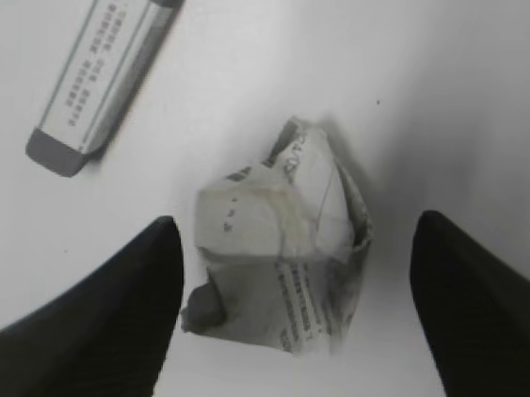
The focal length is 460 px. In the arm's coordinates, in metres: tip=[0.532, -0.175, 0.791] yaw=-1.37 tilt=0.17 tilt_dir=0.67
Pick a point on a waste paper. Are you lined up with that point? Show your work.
Waste paper: at (283, 257)
Where the gripper would land: (298, 250)
Offset right in the picture ≈ -0.002 m
Offset up in the picture ≈ 0.006 m
Picture right, in the arm's axes = (cos(yaw), sin(yaw)) = (cos(-1.37), sin(-1.37)) = (0.199, -0.980)
Picture up, in the arm's axes = (-sin(yaw), cos(yaw)) = (0.980, 0.199)
Move = offset right × picture right + offset up × picture up = -0.002 × (0.199, -0.980) + 0.006 × (0.980, 0.199) = (0.005, 0.003) m
New position = tip + move = (0.532, -0.175) + (0.005, 0.003) = (0.537, -0.172) m
Length of the move = √(0.005² + 0.003²) = 0.006 m
Lined up (within 0.02 m)? 0.006 < 0.02, so yes
